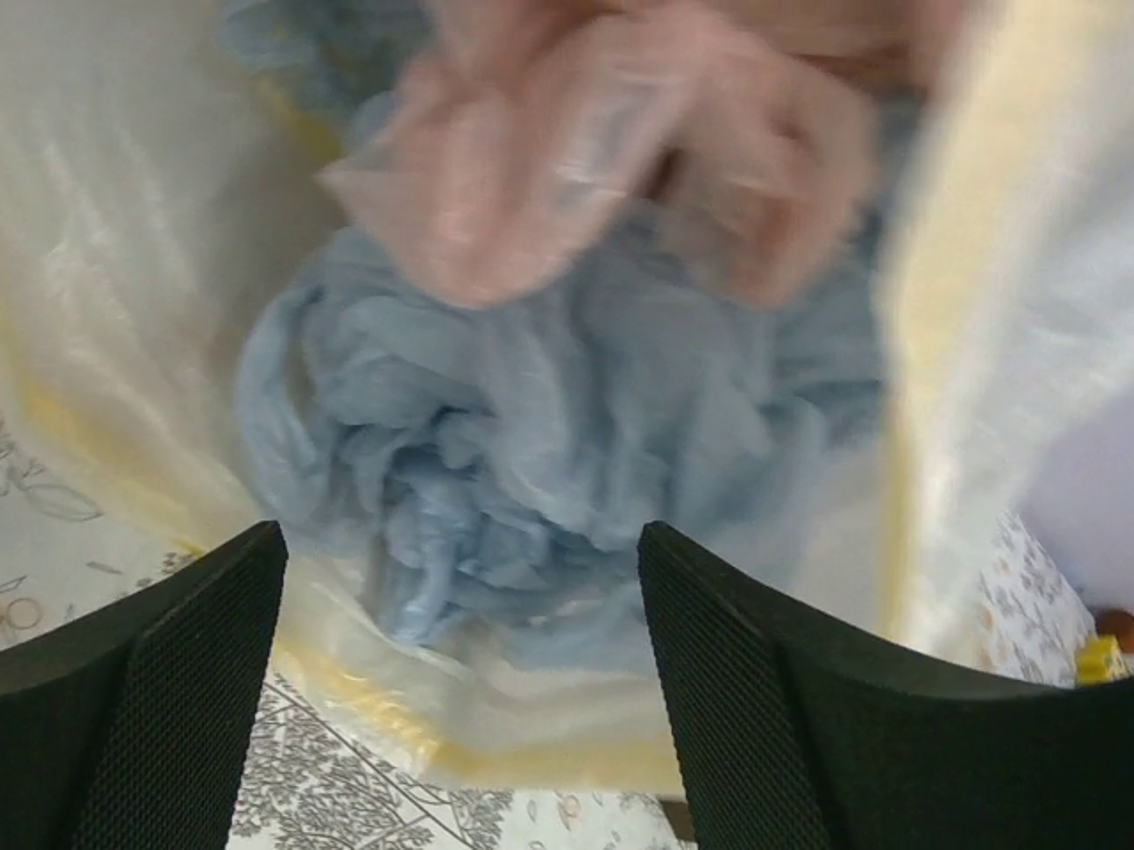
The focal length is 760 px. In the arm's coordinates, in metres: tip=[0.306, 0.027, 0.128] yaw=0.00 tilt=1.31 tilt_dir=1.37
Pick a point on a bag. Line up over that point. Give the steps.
Bag: at (114, 211)
Going straight down, the gripper lands at: (253, 601)
Gap right in the image ~ -0.063 m
Gap up in the image ~ 0.102 m
Image right, in the arm's axes = (cos(yaw), sin(yaw)) = (cos(0.00), sin(0.00)) = (1.000, 0.000)
Image up, in the arm's axes = (-sin(yaw), cos(yaw)) = (0.000, 1.000)
Move = gap right * image right + gap up * image up = -0.063 * (1.000, 0.000) + 0.102 * (0.000, 1.000) = (-0.063, 0.102) m
New position = tip + move = (0.306, 0.027) + (-0.063, 0.102) = (0.243, 0.129) m
Length of the move = sqrt((-0.063)**2 + 0.102**2) = 0.120 m
Lined up to begin with (within 0.02 m)? 0.120 >= 0.02, so no
